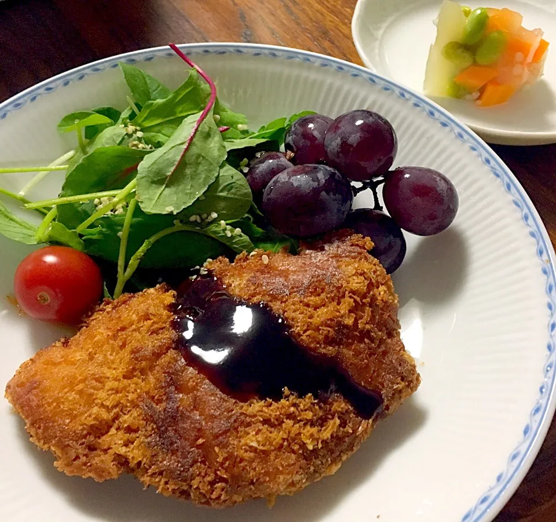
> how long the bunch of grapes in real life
0.068 meters
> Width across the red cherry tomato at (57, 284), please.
0.028 meters
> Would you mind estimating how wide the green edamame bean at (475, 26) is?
0.008 meters
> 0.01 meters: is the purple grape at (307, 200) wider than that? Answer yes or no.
yes
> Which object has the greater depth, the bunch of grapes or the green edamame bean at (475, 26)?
the green edamame bean
